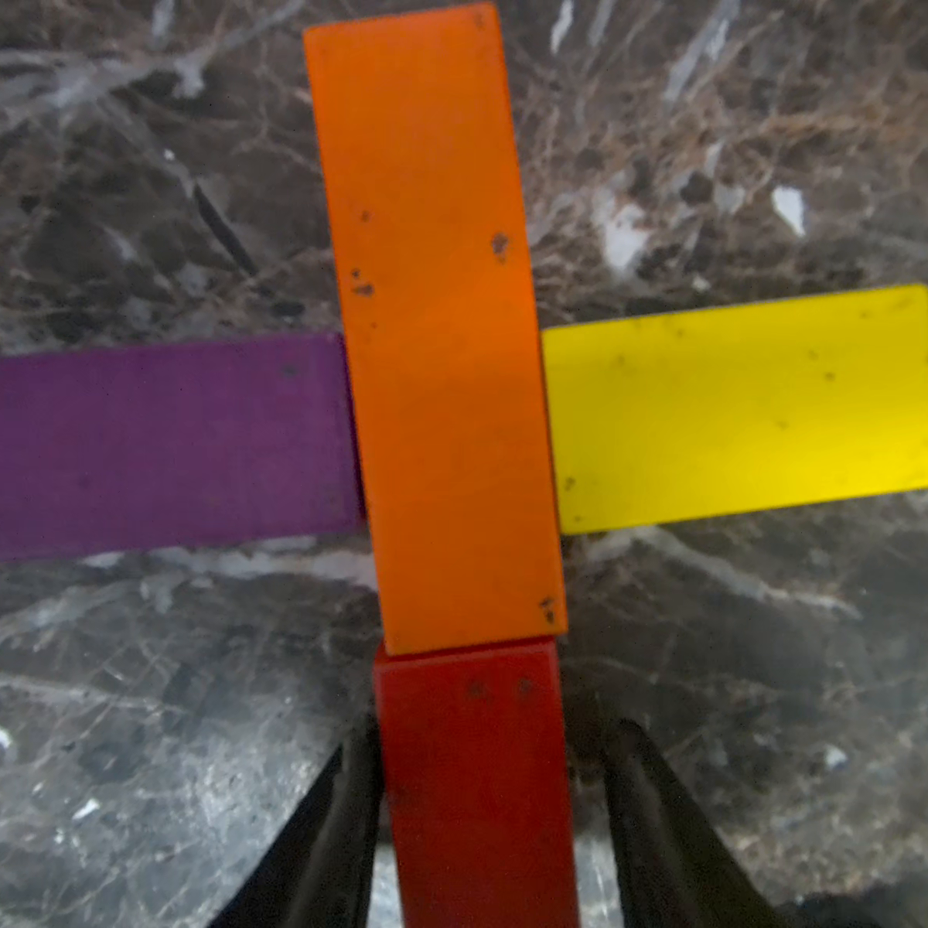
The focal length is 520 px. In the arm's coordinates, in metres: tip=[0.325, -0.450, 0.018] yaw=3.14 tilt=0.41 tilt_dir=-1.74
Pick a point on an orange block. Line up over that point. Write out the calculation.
Orange block: pixel (408, 82)
Spot straight below the gripper: (486, 744)
Offset right in the picture ≈ -0.012 m
Offset up in the picture ≈ 0.102 m
Picture right, in the arm's axes = (cos(yaw), sin(yaw)) = (cos(3.14), sin(3.14)) = (-1.000, 0.002)
Picture up, in the arm's axes = (-sin(yaw), cos(yaw)) = (-0.002, -1.000)
Move = offset right × picture right + offset up × picture up = -0.012 × (-1.000, 0.002) + 0.102 × (-0.002, -1.000) = (0.012, -0.102) m
Target = tip + move = (0.325, -0.450) + (0.012, -0.102) = (0.337, -0.552) m
Length of the move = √(0.012² + (-0.102)²) = 0.103 m
Lined up already (within 0.02 m)? 0.103 ≥ 0.02, so no
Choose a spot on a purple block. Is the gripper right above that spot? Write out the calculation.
Purple block: pixel (161, 446)
Spot straight below the gripper: (486, 744)
Offset right in the picture ≈ -0.049 m
Offset up in the picture ≈ 0.053 m
Picture right, in the arm's axes = (cos(yaw), sin(yaw)) = (cos(3.14), sin(3.14)) = (-1.000, 0.002)
Picture up, in the arm's axes = (-sin(yaw), cos(yaw)) = (-0.002, -1.000)
Move = offset right × picture right + offset up × picture up = -0.049 × (-1.000, 0.002) + 0.053 × (-0.002, -1.000) = (0.049, -0.053) m
Target = tip + move = (0.325, -0.450) + (0.049, -0.053) = (0.374, -0.503) m
Length of the move = √(0.049² + (-0.053)²) = 0.072 m
Lined up (within 0.02 m)? 0.072 ≥ 0.02, so no
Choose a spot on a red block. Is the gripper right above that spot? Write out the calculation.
Red block: pixel (470, 707)
Spot straight below the gripper: (486, 744)
Offset right in the picture ≈ -0.004 m
Offset up in the picture ≈ 0.014 m
Picture right, in the arm's axes = (cos(yaw), sin(yaw)) = (cos(3.14), sin(3.14)) = (-1.000, 0.002)
Picture up, in the arm's axes = (-sin(yaw), cos(yaw)) = (-0.002, -1.000)
Move = offset right × picture right + offset up × picture up = -0.004 × (-1.000, 0.002) + 0.014 × (-0.002, -1.000) = (0.004, -0.014) m
Target = tip + move = (0.325, -0.450) + (0.004, -0.014) = (0.329, -0.464) m
Length of the move = √(0.004² + (-0.014)²) = 0.015 m
Lined up (within 0.02 m)? 0.015 < 0.02, so yes
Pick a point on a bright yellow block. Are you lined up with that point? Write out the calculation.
Bright yellow block: pixel (764, 404)
Spot straight below the gripper: (486, 744)
Offset right in the picture ≈ 0.042 m
Offset up in the picture ≈ 0.058 m
Picture right, in the arm's axes = (cos(yaw), sin(yaw)) = (cos(3.14), sin(3.14)) = (-1.000, 0.002)
Picture up, in the arm's axes = (-sin(yaw), cos(yaw)) = (-0.002, -1.000)
Move = offset right × picture right + offset up × picture up = 0.042 × (-1.000, 0.002) + 0.058 × (-0.002, -1.000) = (-0.042, -0.058) m
Target = tip + move = (0.325, -0.450) + (-0.042, -0.058) = (0.283, -0.508) m
Length of the move = √((-0.042)² + (-0.058)²) = 0.072 m
Lined up (within 0.02 m)? 0.072 ≥ 0.02, so no
